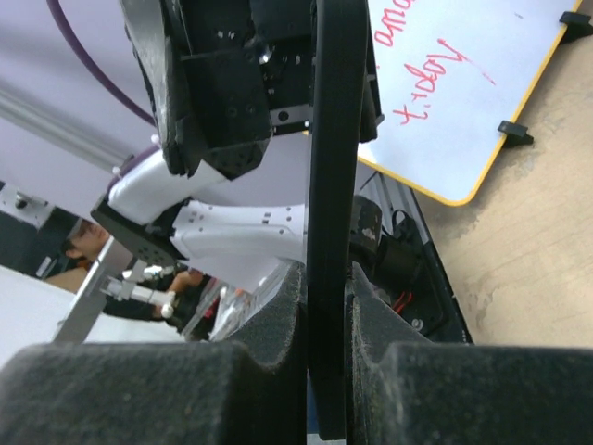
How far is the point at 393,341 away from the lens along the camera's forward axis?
0.251 feet

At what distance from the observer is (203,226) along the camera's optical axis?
0.510 metres

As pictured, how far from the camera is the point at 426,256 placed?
505 mm

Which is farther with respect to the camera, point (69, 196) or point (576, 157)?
point (69, 196)

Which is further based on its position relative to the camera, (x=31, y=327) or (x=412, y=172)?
(x=31, y=327)

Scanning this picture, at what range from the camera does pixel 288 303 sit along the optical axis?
10.1 centimetres

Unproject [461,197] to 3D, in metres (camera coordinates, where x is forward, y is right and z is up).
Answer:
(0.464, 0.197, 0.030)

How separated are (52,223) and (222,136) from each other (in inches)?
42.80

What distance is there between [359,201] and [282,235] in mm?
99

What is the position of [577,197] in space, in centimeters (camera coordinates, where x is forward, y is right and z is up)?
(35.7, 26.6, 2.4)

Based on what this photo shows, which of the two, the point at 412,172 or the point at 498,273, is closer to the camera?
the point at 498,273

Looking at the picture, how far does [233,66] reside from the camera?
21.9 cm

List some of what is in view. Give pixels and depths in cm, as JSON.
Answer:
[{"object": "thin black slab", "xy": [336, 139], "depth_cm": 9.5}]

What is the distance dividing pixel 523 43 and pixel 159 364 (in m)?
0.563

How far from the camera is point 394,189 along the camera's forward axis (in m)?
0.673

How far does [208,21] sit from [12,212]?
1107 millimetres

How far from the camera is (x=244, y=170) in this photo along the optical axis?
0.372 m

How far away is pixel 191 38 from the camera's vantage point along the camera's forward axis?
0.225 m
